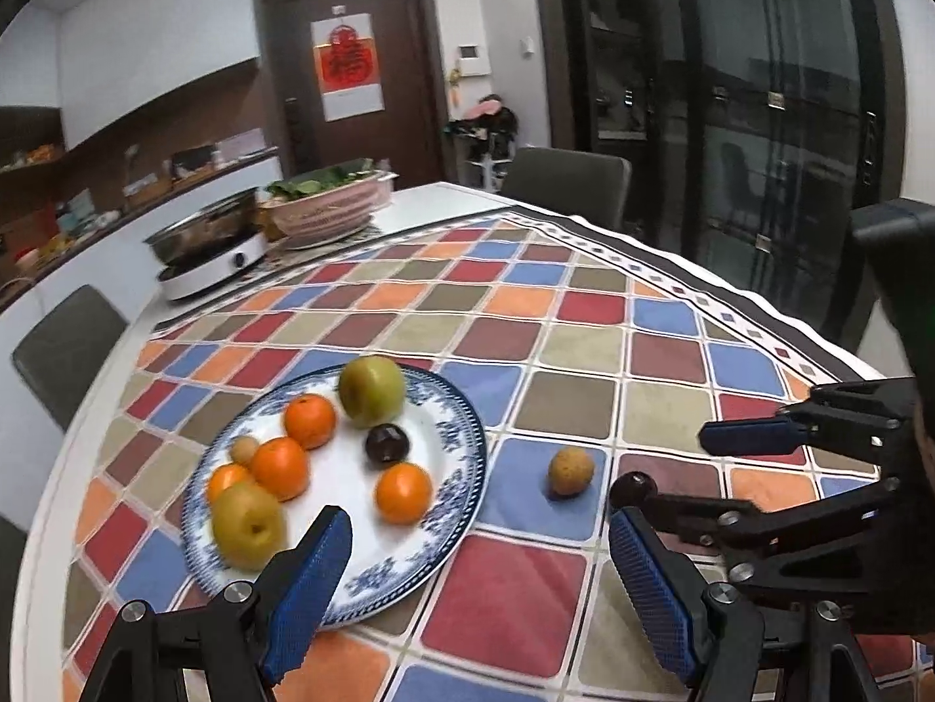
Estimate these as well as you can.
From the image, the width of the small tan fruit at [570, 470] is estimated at 2.5 cm.
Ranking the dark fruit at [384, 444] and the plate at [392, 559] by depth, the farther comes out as the dark fruit.
